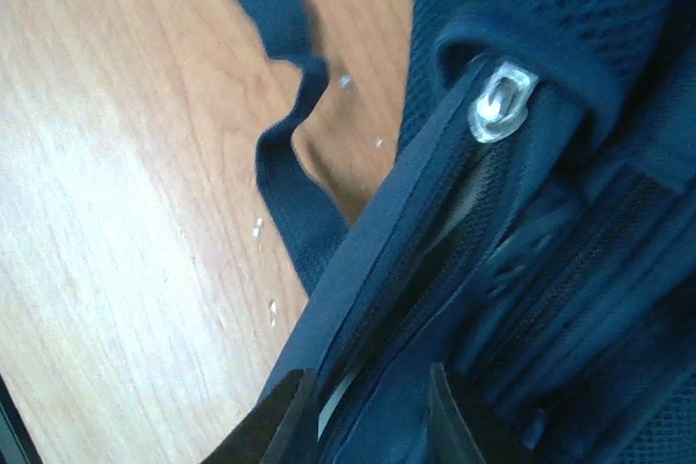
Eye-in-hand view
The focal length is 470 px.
Moving the bag at (x=517, y=339) which way, right or left, would make it more off-centre in the picture?
Options: left | right
right
If we cropped this photo down to only its left half, would the part of the bag at (x=517, y=339) still be in it?
Options: no | yes
no
